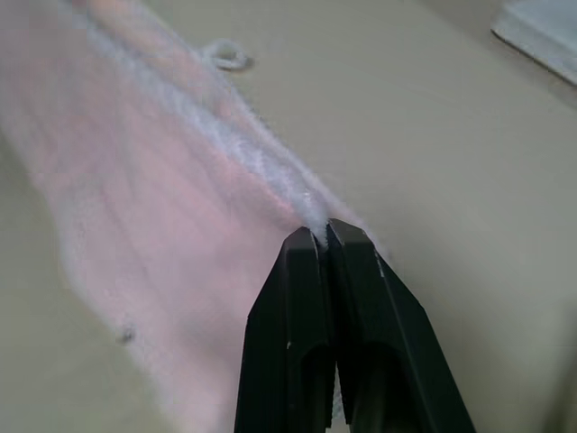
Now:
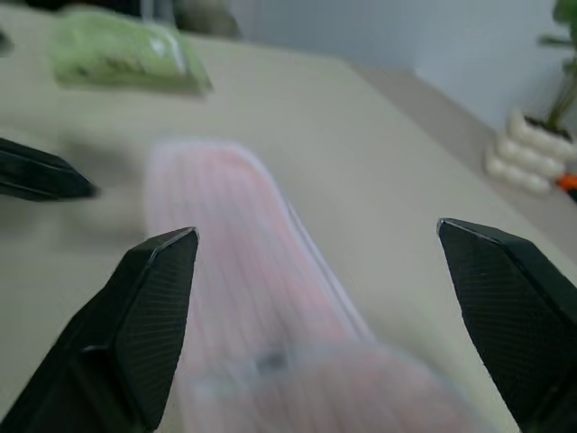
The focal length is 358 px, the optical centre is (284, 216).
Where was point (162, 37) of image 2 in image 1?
out of view
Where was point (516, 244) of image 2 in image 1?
on the gripper
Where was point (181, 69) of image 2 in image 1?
out of view
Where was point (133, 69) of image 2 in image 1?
out of view
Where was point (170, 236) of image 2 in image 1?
on the gripper
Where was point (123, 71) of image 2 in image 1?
out of view
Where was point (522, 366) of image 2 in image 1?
on the gripper
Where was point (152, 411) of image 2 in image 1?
on the gripper
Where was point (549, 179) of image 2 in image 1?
out of view
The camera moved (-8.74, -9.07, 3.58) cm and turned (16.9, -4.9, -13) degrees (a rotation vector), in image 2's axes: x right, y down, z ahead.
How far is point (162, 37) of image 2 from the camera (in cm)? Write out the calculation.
In image 1: out of view, so can't triangulate
Depth by eye ≈ 44.3 cm
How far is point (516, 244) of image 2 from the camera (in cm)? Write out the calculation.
In image 1: it moves with the camera, so can't triangulate
Depth by eye ≈ 7.3 cm
